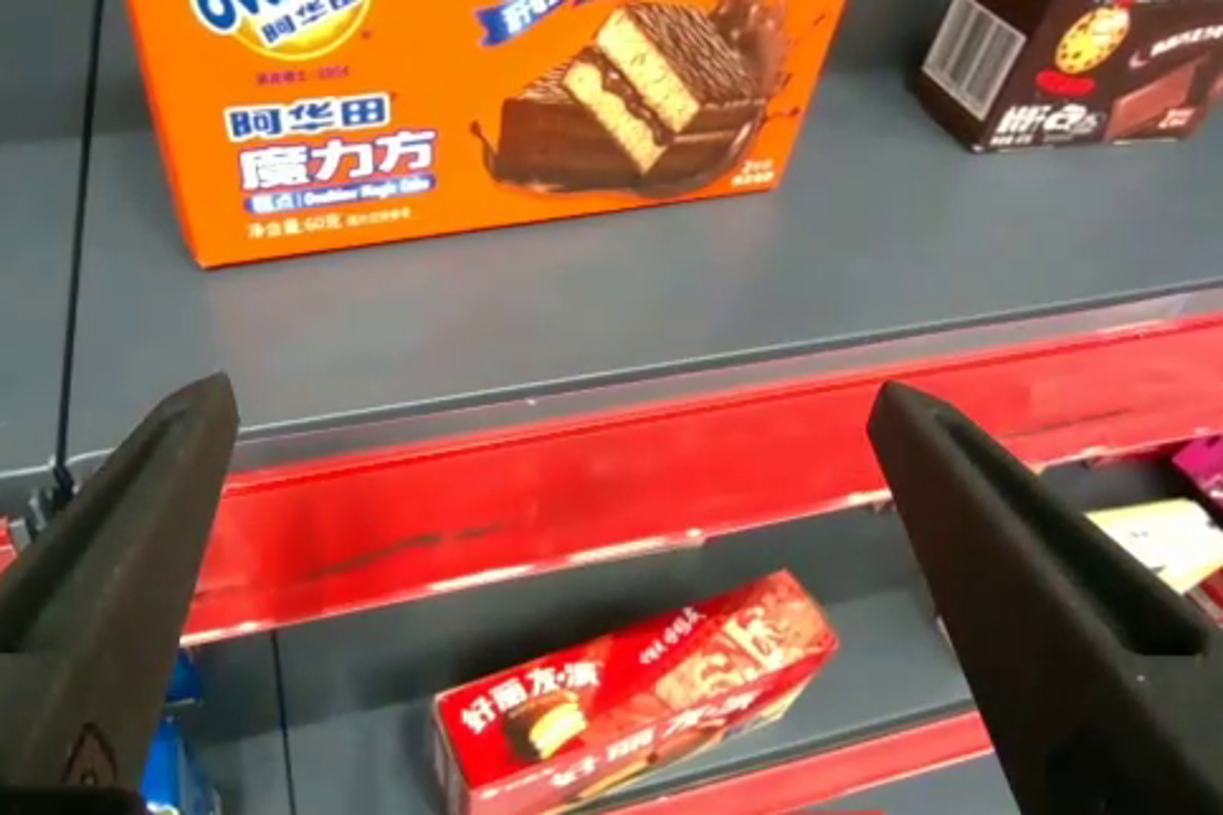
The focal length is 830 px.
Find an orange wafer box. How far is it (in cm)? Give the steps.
Pixel: (479, 102)
Endpoints: (155, 121), (801, 121)
Span in the image = 801 - 155 = 646 px
True span ≈ 17.7 cm
Distance = focal length * true span / span in the image = 830 * 17.7 / 646 = 22.7 cm
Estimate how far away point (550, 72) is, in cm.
21.3
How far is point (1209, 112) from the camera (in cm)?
30.8
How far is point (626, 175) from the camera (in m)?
0.243
